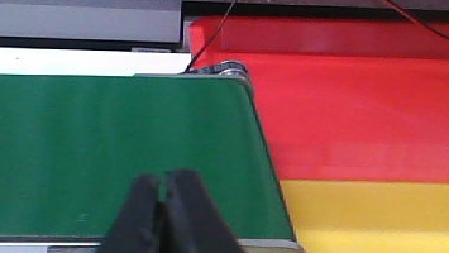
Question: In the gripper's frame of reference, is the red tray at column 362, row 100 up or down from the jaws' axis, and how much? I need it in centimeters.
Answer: down: 15.0

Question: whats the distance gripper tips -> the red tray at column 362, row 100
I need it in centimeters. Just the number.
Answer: 43.6

